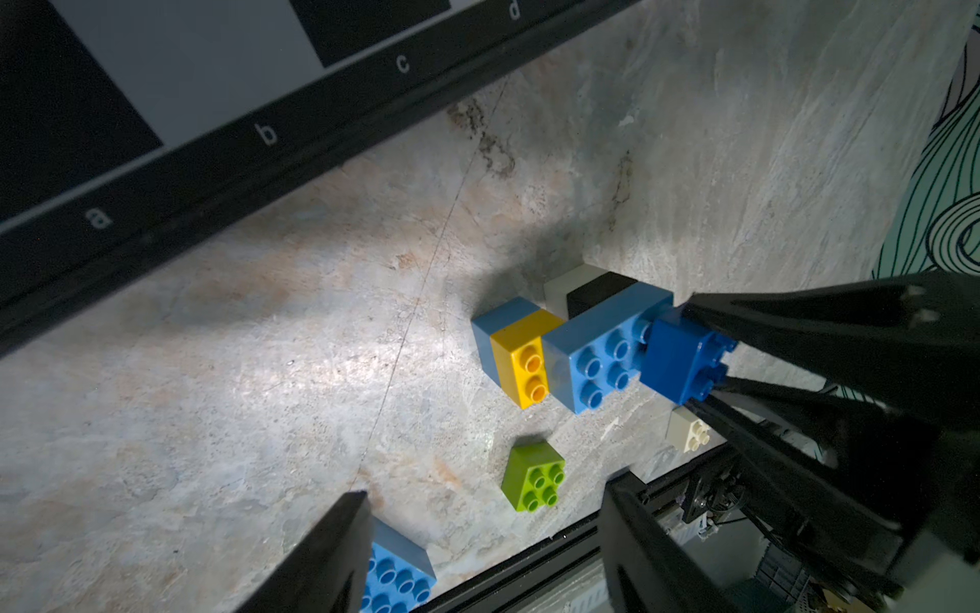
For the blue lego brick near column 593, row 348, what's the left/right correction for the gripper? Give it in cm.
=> Approximately 4.7 cm to the right.
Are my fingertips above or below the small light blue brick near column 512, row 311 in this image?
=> In the image, the fingertips are below the small light blue brick near column 512, row 311.
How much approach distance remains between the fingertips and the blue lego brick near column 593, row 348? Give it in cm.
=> Around 6.2 cm to go.
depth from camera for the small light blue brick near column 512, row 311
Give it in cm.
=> The small light blue brick near column 512, row 311 sits about 17.7 cm away.
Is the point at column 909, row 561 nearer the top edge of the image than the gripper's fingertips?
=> No.
